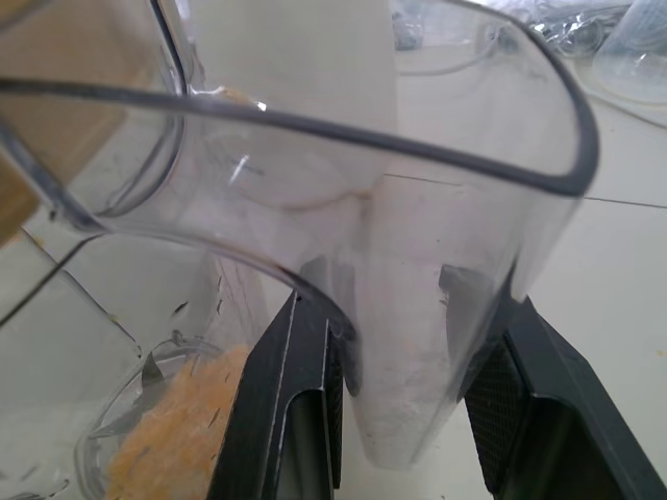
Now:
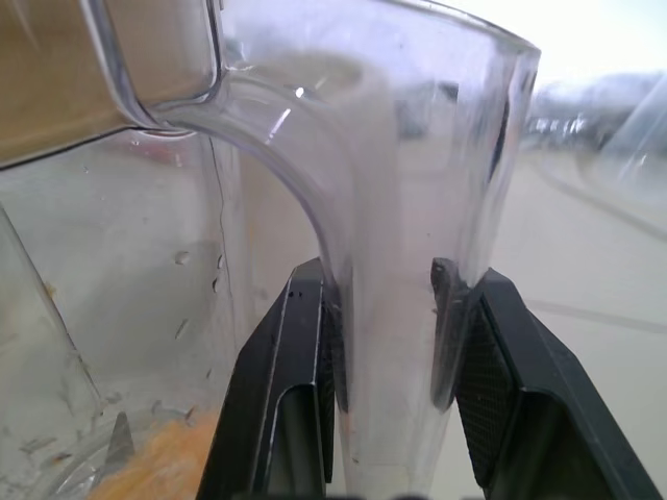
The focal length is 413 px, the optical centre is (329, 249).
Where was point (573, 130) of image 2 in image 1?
[571, 32]
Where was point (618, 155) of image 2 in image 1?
[614, 55]
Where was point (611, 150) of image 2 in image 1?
[607, 50]
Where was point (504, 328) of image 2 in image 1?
on the gripper
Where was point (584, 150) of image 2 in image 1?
[581, 52]
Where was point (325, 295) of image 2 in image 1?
on the gripper
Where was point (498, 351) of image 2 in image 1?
on the gripper
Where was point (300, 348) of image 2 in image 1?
on the gripper
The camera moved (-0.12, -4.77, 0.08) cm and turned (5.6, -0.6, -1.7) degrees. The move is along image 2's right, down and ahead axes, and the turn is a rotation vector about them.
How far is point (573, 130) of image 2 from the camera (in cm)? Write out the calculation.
In image 1: (571, 32)
Lens distortion: small
Corrected for the turn = (571, 32) rotated by (-5.6, 0.6, 1.7) degrees = (572, 87)
Disparity in y = 87 - 130 = -43 px
Pixels from centre = 87 - 249 = -162 px
Depth = (focal length * move down - pixels from centre * move ahead) / disparity = (413 * (-4.77) - (-162) * 0.08) / (-43) = (-1970.01 - (-12.96)) / (-43) = -1957.05 / (-43) = 45.5 cm
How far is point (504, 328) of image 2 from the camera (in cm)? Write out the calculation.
In image 1: it moves with the camera, so can't triangulate
Depth by eye: about 6.7 cm
